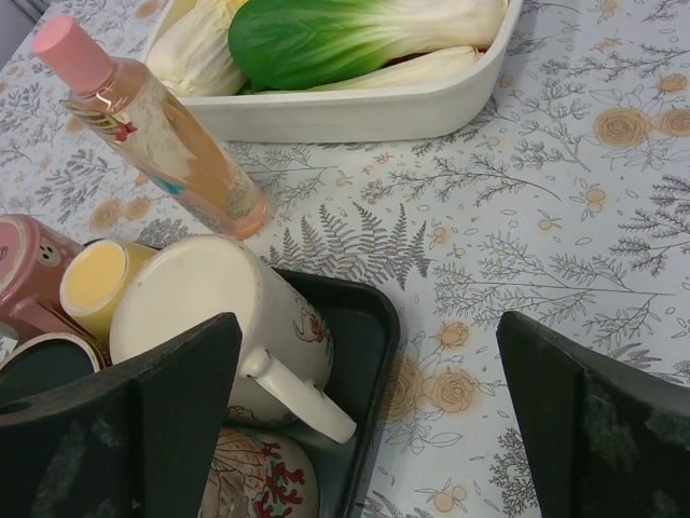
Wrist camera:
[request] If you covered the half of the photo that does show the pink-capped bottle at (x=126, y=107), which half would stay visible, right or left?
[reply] right
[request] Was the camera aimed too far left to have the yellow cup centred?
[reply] no
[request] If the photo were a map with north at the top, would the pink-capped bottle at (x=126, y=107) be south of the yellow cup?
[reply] no
